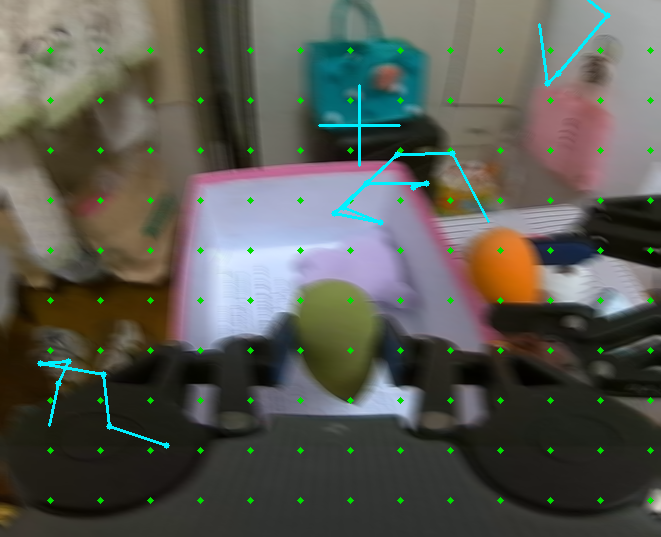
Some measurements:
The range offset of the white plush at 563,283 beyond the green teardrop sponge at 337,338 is sixteen centimetres.
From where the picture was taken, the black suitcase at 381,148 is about eighty-five centimetres away.
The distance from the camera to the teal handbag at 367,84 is seventy-five centimetres.
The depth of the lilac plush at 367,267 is thirty-three centimetres.
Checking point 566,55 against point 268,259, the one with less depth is point 268,259.
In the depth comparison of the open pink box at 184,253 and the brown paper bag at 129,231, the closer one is the open pink box.
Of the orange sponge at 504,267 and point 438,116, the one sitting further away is point 438,116.
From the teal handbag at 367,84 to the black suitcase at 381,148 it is eighteen centimetres.
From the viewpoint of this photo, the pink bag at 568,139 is eighty-three centimetres away.
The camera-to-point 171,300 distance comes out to one hundred ten centimetres.
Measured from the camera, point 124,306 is one hundred six centimetres away.
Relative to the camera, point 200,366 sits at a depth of nine centimetres.
